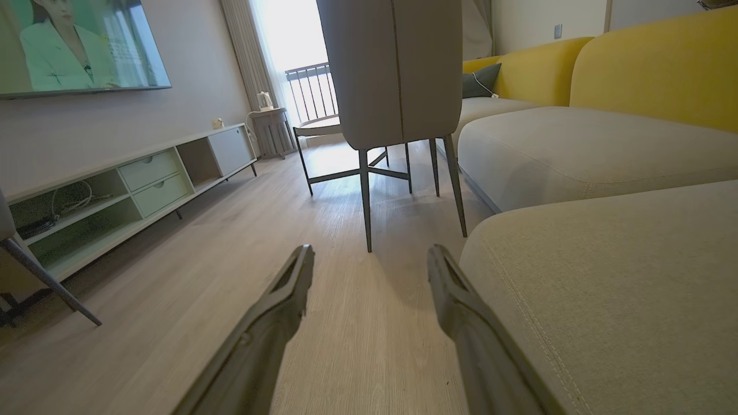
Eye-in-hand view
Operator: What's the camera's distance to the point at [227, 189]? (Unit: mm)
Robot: 2576 millimeters
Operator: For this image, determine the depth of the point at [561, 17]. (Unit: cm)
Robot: 196.4 centimeters
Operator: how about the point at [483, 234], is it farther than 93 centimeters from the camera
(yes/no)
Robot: No
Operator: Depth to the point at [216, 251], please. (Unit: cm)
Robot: 143.7 centimeters
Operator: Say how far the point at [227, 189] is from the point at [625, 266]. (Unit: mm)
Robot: 2763 millimeters
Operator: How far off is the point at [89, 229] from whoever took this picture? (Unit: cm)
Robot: 151.8 centimeters
